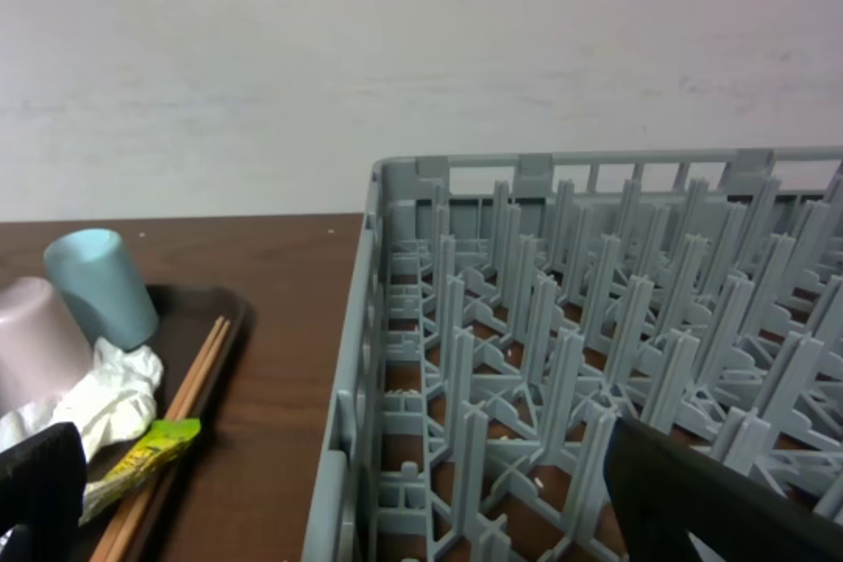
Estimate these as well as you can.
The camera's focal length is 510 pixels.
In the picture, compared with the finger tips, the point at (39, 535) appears lower.
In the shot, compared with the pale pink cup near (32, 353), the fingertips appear lower.
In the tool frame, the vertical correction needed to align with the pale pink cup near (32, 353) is 3.9 in down.
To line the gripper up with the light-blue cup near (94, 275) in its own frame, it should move 7.4 in left and 3.1 in down.
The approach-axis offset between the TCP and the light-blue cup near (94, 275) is 10.4 in.
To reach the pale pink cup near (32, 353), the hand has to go left.
